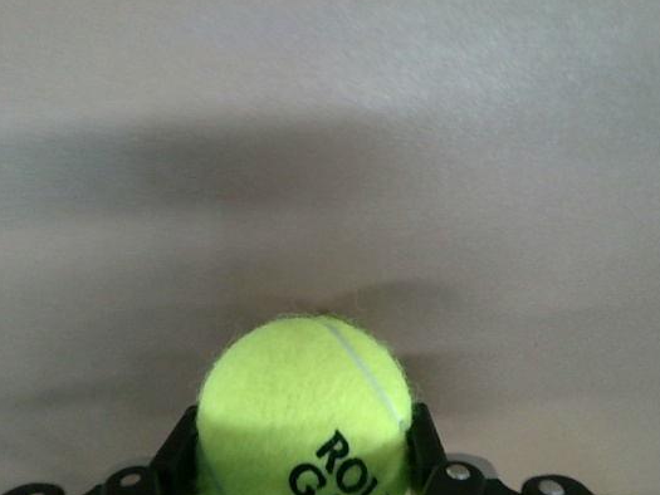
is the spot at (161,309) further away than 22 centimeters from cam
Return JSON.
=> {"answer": false}
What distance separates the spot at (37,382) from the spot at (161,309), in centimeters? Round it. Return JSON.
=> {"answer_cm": 6}
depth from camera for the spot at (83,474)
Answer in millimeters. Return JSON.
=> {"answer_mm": 194}
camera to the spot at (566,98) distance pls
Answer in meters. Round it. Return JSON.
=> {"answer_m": 0.15}
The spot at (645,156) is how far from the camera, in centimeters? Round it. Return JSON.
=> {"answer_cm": 16}
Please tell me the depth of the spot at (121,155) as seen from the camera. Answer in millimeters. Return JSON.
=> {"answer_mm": 162}
